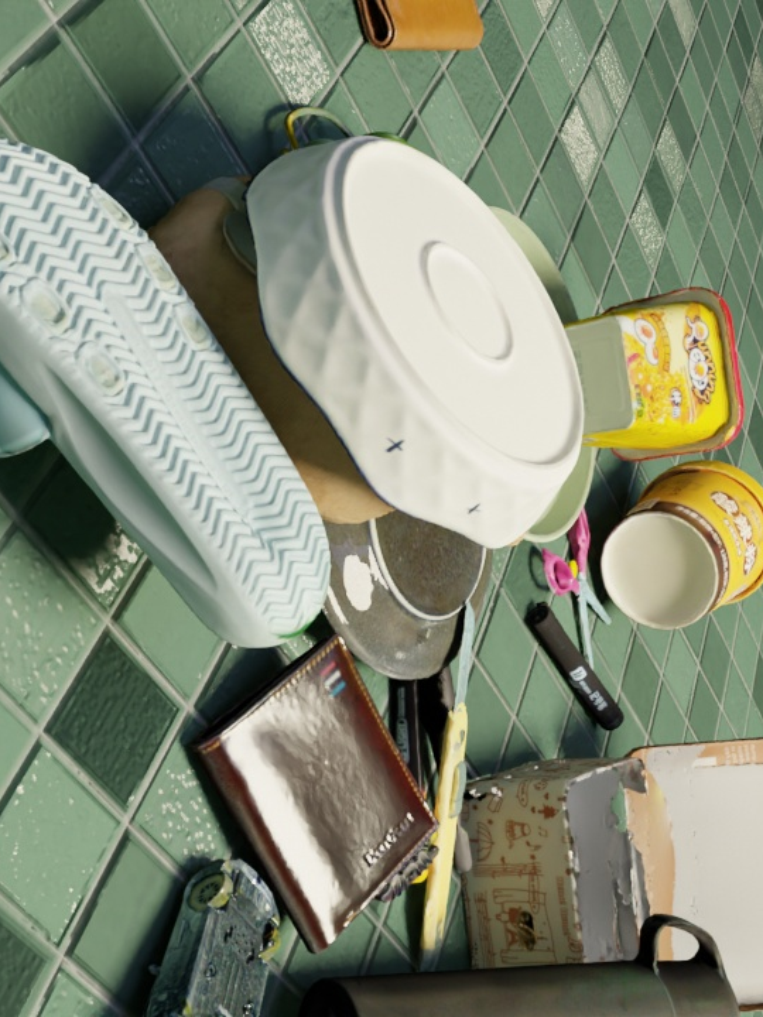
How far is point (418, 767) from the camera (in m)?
0.72
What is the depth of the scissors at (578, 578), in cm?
95.4
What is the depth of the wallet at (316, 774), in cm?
62.9
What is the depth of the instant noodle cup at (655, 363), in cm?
89.8
